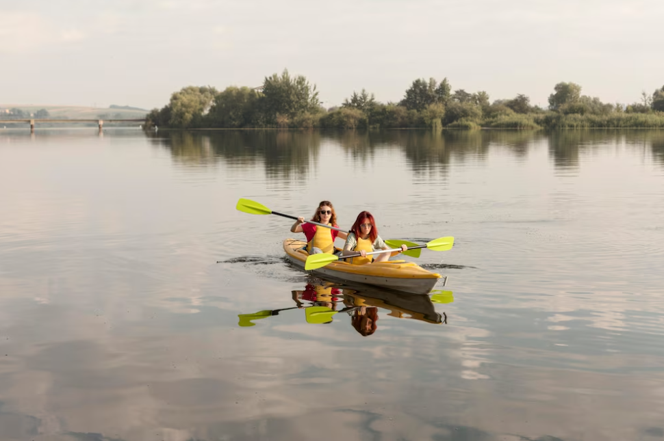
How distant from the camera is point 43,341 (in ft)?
29.1

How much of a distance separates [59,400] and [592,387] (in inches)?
206

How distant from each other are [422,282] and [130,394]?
5.13 metres

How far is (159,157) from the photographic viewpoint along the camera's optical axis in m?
47.2

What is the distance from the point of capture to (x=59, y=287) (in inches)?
465

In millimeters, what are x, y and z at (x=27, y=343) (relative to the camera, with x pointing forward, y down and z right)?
(8789, 1514, -3740)

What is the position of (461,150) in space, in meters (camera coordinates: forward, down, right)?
(48.75, -4.81, 8.80)

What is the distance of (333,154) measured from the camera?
46.9 metres

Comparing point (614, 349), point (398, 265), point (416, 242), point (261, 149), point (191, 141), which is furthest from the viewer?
point (191, 141)

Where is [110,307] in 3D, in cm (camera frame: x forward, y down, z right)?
(1052, 128, -326)

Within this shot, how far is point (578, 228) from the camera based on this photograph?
54.7ft

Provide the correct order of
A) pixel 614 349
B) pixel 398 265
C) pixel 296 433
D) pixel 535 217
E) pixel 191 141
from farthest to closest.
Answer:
pixel 191 141 > pixel 535 217 > pixel 398 265 > pixel 614 349 > pixel 296 433

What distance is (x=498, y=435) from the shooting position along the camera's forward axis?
611cm

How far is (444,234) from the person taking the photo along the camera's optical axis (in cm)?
1630

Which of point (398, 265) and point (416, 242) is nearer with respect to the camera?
point (398, 265)

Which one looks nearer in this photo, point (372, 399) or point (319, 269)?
point (372, 399)

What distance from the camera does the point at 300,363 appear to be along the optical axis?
7.92 m

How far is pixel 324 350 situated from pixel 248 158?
112 feet

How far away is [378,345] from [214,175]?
24.1 m

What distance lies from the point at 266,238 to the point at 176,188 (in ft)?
37.3

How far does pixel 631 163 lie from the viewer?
3588 cm

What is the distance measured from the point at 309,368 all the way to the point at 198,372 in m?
1.20

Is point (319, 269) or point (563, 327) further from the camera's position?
point (319, 269)
